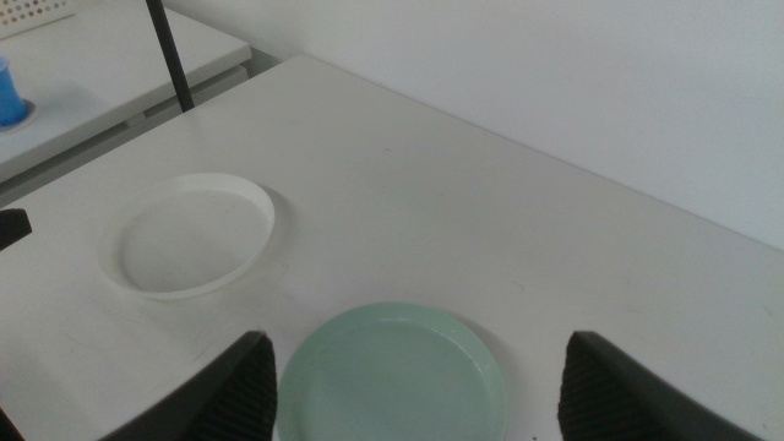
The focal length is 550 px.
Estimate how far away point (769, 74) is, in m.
0.50
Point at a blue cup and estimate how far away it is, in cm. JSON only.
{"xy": [10, 91], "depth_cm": 75.4}
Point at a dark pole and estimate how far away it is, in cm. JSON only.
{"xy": [172, 55], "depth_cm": 76.5}
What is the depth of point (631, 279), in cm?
55.1
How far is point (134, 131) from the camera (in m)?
0.84
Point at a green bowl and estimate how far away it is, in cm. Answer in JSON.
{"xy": [392, 375], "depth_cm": 48.1}
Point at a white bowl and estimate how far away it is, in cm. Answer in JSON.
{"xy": [190, 233], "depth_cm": 62.1}
